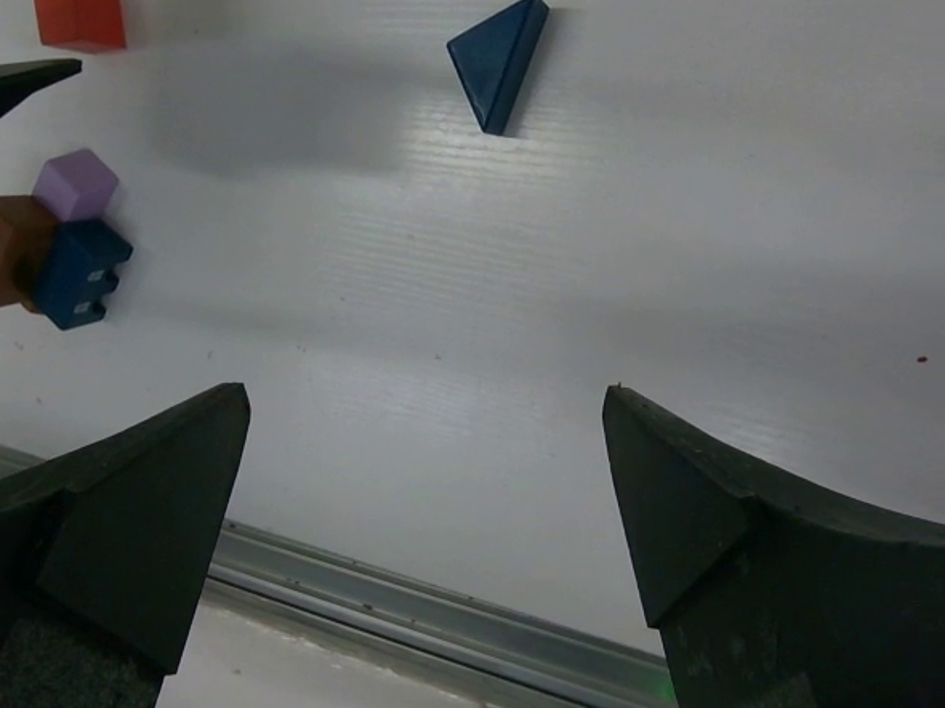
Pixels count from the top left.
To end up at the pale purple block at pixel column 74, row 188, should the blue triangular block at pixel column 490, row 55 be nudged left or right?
left
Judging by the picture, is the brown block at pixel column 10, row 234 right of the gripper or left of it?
left
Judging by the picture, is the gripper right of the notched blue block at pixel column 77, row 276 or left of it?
right
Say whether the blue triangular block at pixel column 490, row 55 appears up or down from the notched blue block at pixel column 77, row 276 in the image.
up
